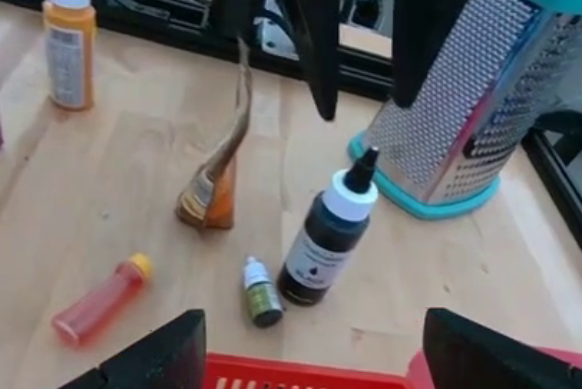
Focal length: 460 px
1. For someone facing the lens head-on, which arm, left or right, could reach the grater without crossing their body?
left
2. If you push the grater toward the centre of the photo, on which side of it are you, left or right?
right
